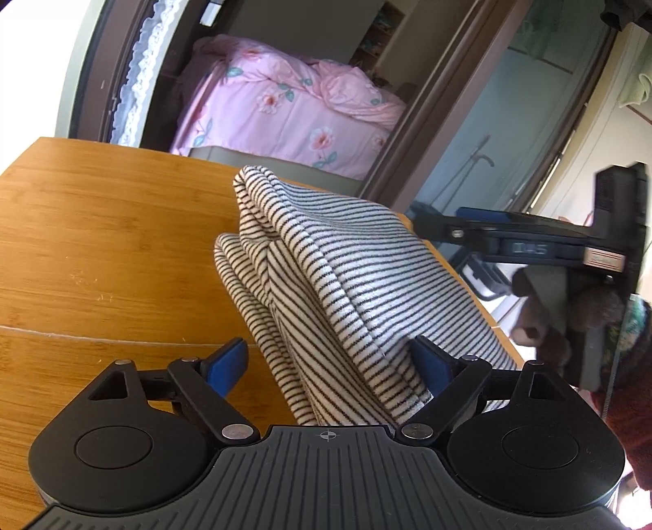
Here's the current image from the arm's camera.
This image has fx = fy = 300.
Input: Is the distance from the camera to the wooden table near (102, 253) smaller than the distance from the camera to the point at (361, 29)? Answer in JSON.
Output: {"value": true}
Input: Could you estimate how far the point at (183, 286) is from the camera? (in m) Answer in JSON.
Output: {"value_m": 0.179}
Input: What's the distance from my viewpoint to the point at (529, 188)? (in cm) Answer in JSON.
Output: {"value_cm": 119.6}
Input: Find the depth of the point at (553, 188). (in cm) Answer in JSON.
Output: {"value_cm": 112.2}
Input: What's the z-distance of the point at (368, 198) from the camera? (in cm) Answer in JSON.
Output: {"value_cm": 86.9}
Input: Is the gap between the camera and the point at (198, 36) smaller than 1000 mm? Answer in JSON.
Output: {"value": false}
